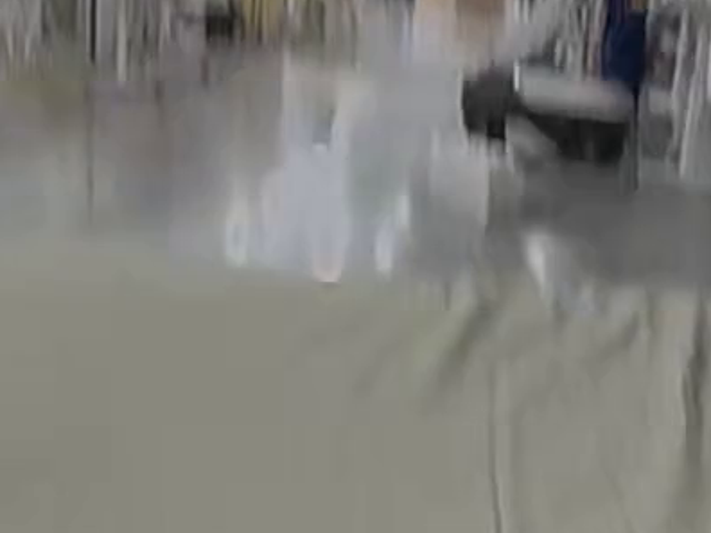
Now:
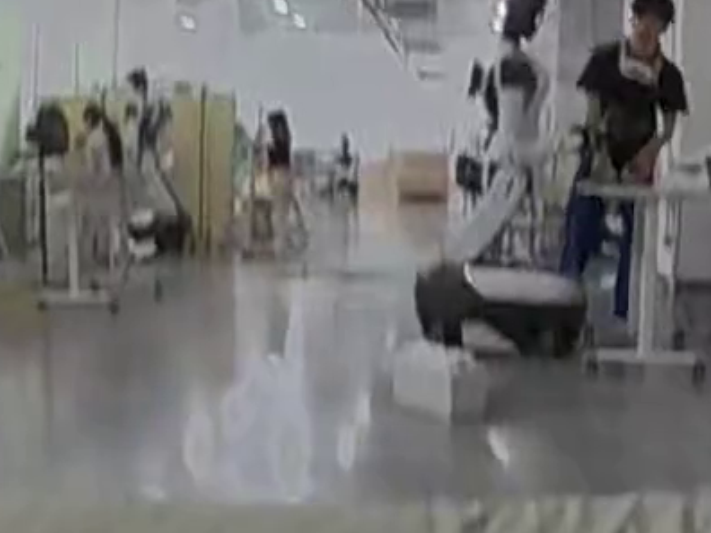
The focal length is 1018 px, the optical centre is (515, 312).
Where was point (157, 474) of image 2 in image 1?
[192, 252]
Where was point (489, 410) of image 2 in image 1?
[525, 213]
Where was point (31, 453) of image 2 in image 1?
[68, 227]
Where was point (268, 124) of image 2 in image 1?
out of view
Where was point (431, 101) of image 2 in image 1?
out of view
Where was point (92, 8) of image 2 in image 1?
out of view
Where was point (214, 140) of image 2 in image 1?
out of view
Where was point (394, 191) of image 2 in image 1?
out of view
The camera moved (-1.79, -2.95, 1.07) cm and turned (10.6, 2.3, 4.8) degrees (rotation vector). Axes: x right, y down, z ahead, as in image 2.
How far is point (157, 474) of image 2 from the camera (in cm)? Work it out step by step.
Match in image 1: (192, 252)
Lens distortion: too large to triangulate
Estimated depth ≈ 271.3 cm
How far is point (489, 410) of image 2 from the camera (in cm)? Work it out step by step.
Match in image 1: (525, 213)
Lens distortion: small
With the camera's turn undone = (525, 213) rotated by (-10.6, -2.3, -4.8) degrees = (484, 403)
Disparity in y = 403 − 410 = -7 px, too small to triangulate
Estimated depth ≈ 344.0 cm
